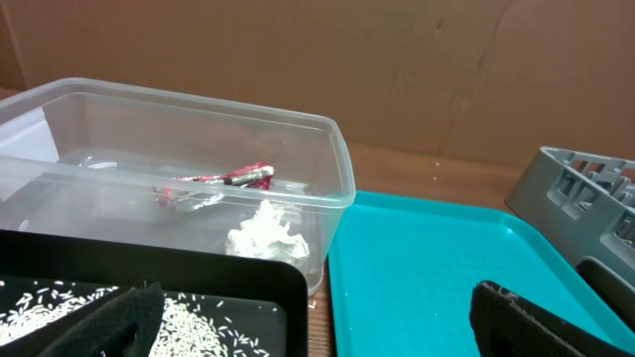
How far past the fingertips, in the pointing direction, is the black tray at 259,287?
Approximately 0.14 metres.
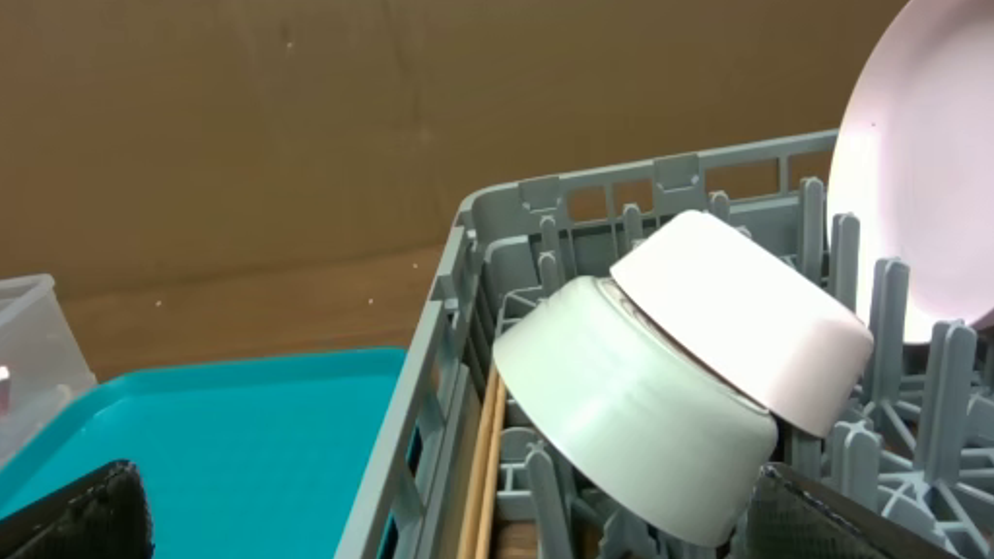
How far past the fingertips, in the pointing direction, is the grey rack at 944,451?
Approximately 0.13 metres.
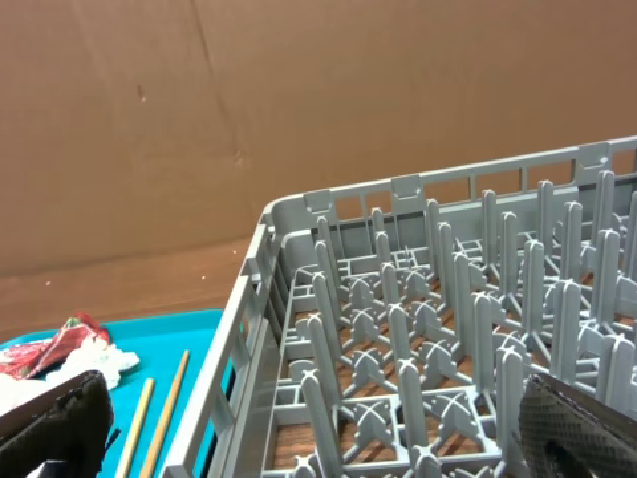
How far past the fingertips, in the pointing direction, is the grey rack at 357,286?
Approximately 0.29 metres.
